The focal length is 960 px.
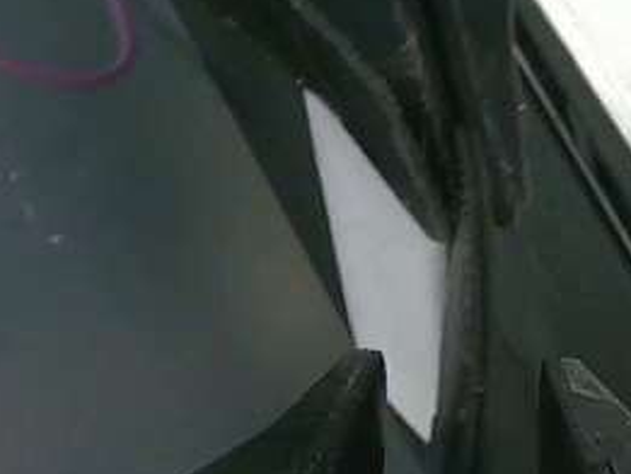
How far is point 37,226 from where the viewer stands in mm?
554

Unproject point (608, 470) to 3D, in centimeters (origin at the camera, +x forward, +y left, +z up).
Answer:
(9.0, -2.9, -2.3)

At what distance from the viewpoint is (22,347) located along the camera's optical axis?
1.861ft

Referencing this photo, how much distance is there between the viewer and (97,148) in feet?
1.726

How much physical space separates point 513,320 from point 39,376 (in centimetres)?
28.7

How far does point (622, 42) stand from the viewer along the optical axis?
37.2cm

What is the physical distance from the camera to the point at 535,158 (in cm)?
39.7

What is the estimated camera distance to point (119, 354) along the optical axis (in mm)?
528

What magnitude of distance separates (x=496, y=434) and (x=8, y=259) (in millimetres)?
304

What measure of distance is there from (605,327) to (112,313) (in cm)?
26.9

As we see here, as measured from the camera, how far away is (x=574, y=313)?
1.280ft

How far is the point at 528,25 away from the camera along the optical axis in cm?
39.5

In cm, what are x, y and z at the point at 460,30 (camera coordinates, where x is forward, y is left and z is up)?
(11.9, -1.8, 2.6)

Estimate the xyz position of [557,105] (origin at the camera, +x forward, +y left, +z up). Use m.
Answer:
(0.391, -0.102, 0.056)

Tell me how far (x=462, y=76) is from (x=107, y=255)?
1.390ft

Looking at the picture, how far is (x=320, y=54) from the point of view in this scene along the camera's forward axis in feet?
0.440
